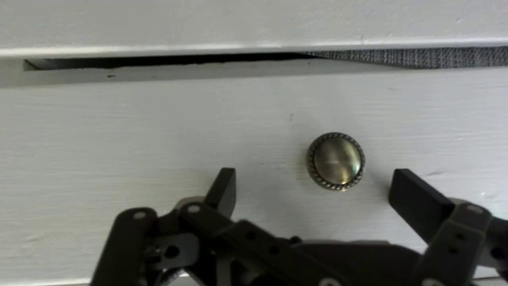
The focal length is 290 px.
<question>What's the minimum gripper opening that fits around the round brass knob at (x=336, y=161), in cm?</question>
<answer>The round brass knob at (x=336, y=161): about 3.1 centimeters.</answer>
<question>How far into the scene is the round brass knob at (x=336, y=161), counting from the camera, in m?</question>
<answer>Its depth is about 0.152 meters.</answer>
